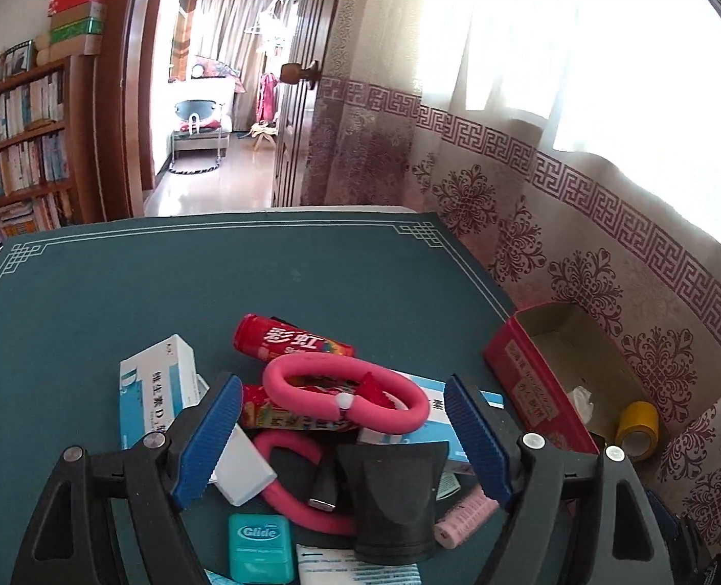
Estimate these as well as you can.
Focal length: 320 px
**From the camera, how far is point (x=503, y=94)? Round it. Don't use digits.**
thirty-eight centimetres

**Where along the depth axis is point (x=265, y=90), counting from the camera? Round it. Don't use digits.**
three hundred forty-four centimetres

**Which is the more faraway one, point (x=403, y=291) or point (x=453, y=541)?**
point (x=403, y=291)

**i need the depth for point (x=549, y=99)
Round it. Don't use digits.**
thirty-one centimetres

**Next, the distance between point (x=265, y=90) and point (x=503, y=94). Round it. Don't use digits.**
four hundred seventeen centimetres

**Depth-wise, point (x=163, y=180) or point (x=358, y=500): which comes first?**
point (x=358, y=500)

